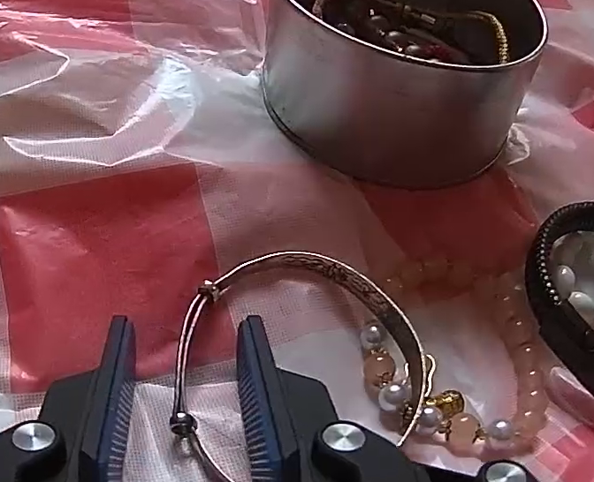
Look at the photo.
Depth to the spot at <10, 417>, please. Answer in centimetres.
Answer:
approx. 10.2 centimetres
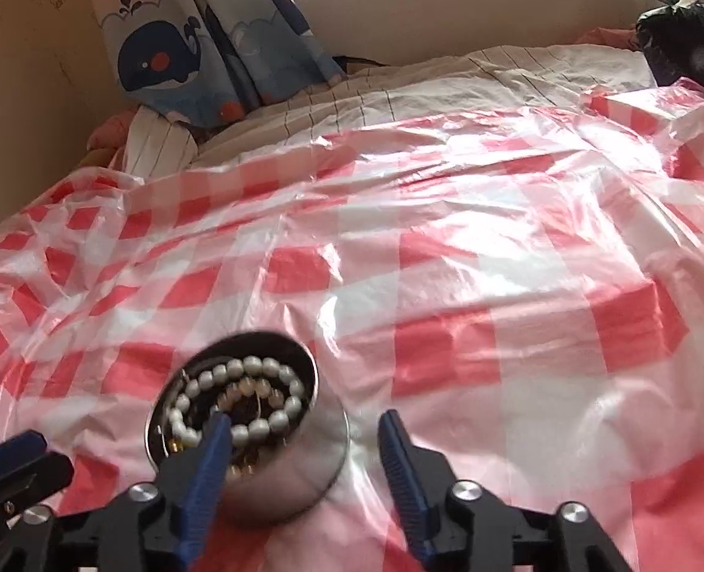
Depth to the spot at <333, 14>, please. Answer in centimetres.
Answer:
approx. 82.8 centimetres
